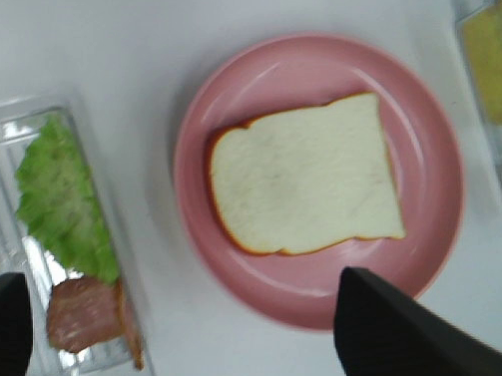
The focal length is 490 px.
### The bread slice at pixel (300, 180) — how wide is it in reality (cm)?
13.1 centimeters

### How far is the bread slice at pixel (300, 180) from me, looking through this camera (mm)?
342 millimeters

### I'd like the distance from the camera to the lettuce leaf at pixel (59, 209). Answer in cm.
33.3 centimeters

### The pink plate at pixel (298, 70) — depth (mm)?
362 millimeters

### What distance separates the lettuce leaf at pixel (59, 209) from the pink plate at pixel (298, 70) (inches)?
7.8 inches

